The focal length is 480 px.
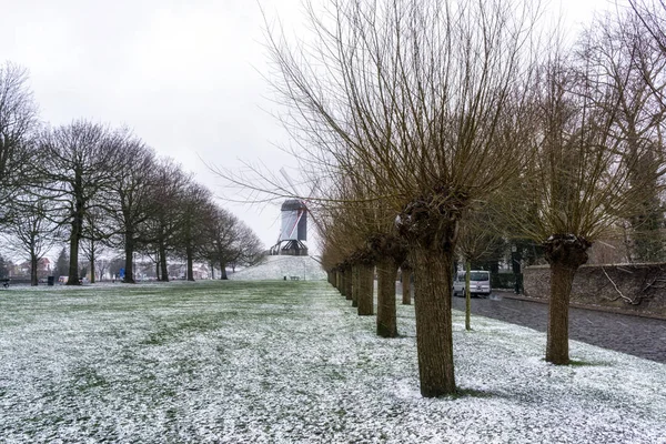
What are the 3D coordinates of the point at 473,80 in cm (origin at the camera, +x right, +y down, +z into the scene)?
(168, -169, 577)

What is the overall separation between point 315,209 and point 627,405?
5.49 meters

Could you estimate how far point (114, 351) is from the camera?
8.58 m

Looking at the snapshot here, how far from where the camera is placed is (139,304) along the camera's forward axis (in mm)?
18828

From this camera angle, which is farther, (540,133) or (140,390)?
(540,133)

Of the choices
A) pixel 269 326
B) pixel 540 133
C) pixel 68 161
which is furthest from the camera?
pixel 68 161

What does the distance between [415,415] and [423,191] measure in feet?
8.35

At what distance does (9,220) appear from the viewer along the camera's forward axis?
25.4m

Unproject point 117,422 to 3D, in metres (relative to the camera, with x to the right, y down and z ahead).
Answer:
(-2.23, 2.07, 5.00)

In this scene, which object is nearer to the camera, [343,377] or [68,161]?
[343,377]

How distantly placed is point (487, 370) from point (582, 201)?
3078mm

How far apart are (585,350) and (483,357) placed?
9.34 ft

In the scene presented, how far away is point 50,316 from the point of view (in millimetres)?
13758

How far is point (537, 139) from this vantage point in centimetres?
795

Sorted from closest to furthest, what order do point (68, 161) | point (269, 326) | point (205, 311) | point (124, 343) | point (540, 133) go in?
point (540, 133) → point (124, 343) → point (269, 326) → point (205, 311) → point (68, 161)

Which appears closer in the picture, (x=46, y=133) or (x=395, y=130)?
(x=395, y=130)

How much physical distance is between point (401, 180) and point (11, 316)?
43.3ft

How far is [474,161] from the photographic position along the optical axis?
18.8 feet

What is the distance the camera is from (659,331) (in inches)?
543

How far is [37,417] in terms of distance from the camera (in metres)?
5.09

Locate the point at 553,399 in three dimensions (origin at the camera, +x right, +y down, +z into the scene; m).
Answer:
(2.68, 2.16, 5.88)

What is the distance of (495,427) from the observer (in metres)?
4.82

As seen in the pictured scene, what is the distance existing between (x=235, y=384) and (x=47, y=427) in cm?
232
